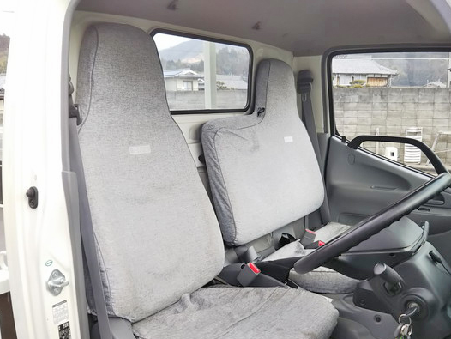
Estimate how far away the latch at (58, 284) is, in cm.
116.8
